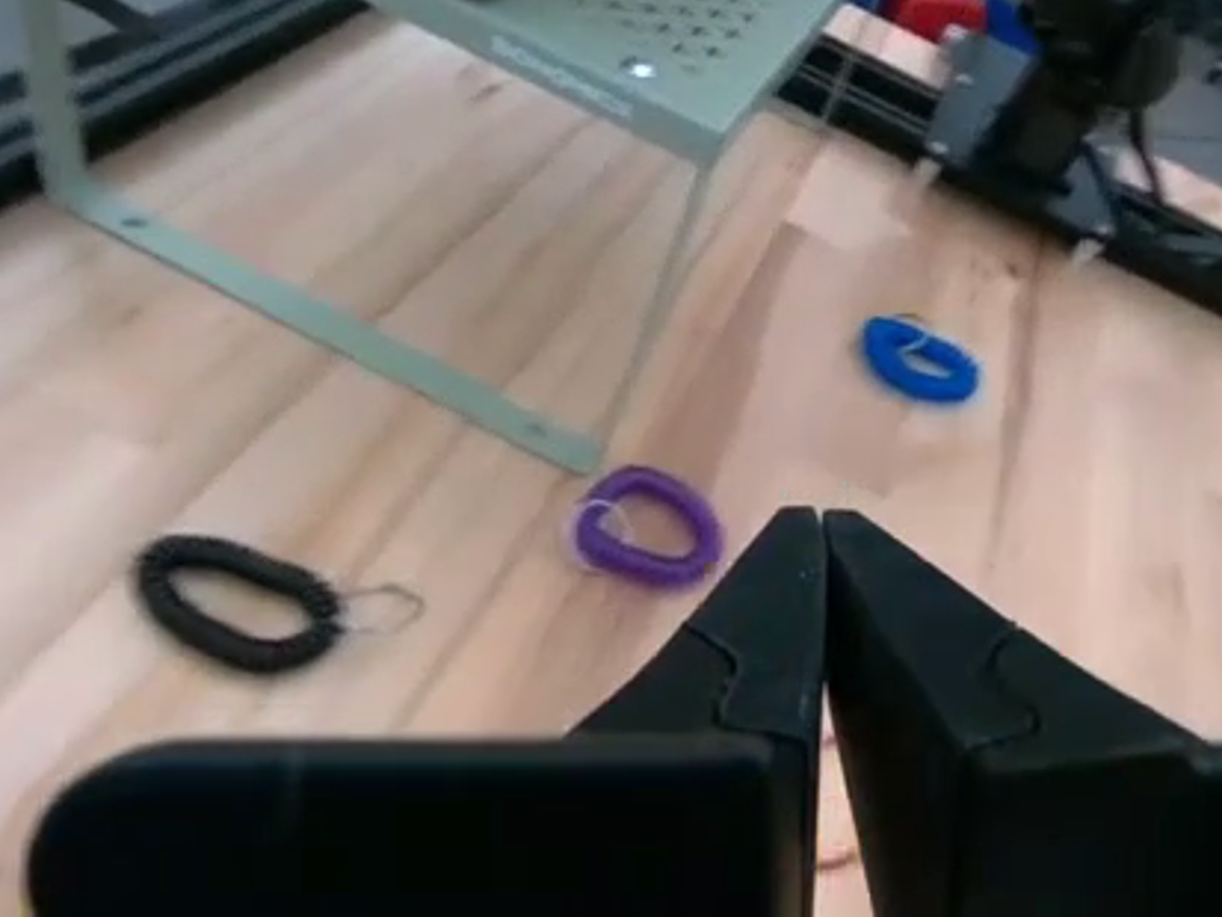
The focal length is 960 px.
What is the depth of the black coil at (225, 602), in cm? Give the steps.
Physical span ≈ 5.9 cm
Opposite edges: (138, 568), (334, 644)
Span in pixels = sqrt((334 - 138)^2 + (644 - 568)^2) = 210 px
Depth = focal length * physical span / span in pixels = 960 * 5.9 / 210 = 27.0 cm
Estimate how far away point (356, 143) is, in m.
0.433
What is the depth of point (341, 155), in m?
0.424
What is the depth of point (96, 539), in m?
0.278
